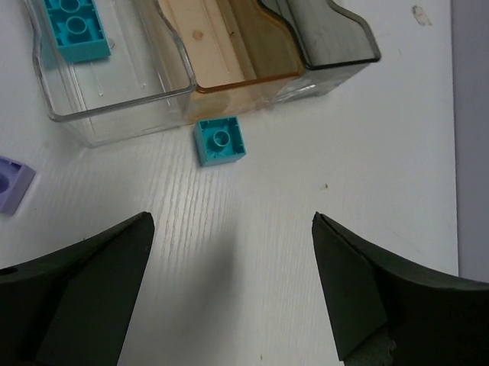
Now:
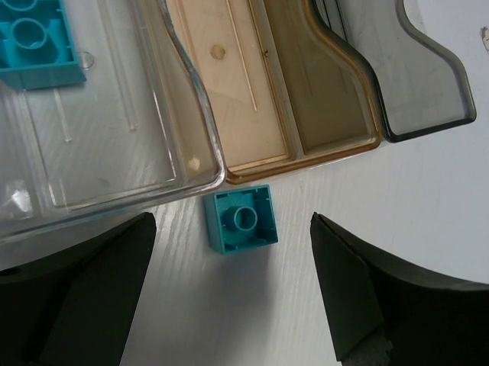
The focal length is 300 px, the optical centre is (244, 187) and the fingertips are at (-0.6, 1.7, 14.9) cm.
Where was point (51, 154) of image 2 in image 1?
[91, 103]
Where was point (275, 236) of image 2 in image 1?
[243, 150]
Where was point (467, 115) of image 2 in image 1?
[375, 56]
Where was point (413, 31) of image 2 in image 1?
[334, 6]
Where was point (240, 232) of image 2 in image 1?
[218, 147]
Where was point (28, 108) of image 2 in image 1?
[75, 75]
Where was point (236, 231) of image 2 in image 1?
[216, 147]
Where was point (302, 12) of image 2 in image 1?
[250, 0]
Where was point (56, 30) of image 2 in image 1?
[92, 24]
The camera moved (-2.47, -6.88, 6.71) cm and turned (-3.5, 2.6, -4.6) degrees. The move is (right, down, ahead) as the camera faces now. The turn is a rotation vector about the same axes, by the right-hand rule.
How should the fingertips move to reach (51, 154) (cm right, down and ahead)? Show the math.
Same point in image 1: (91, 103)
Lens distortion: small
Without the rotation = (91, 103) rotated by (3.5, -2.6, 4.6) degrees = (78, 67)
Parallax in y = 67 - 154 = -87 px
Pixels from centre = 67 - 187 = -120 px
Depth = (focal length * move down - pixels from centre * move ahead) / parallax = (300 * (-6.88) - (-120) * 6.71) / (-87) = (-2064 - (-805.2)) / (-87) = -1258.8 / (-87) = 14.5 cm
Right of the camera: about -9.5 cm
Down from the camera: about -1.6 cm
Offset = (right, down, depth) - fingertips = (-9.5, -1.6, 14.5) - (-0.6, 1.7, 14.9) = (-8.9, -3.3, -0.4) cm
Between the fingers? no
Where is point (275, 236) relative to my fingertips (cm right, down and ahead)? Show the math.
Same point in image 1: (243, 150)
Lens distortion: small
Without the rotation = (243, 150) rotated by (3.5, -2.6, 4.6) degrees = (233, 131)
Parallax in y = 131 - 236 = -105 px
Pixels from centre = 131 - 187 = -56 px
Depth = (focal length * move down - pixels from centre * move ahead) / parallax = (300 * (-6.88) - (-56) * 6.71) / (-105) = (-2064 - (-375.76)) / (-105) = -1688.24 / (-105) = 16.1 cm
Right of the camera = (x - centre x) * depth / focal length = (275 - 244) * 16.1 / 300 = 1.7 cm
Down from the camera = (y - centre y) * depth / focal length = (236 - 187) * 16.1 / 300 = 2.6 cm
Offset = (right, down, depth) - fingertips = (1.7, 2.6, 16.1) - (-0.6, 1.7, 14.9) = (2.3, 0.9, 1.2) cm
Between the fingers? maybe
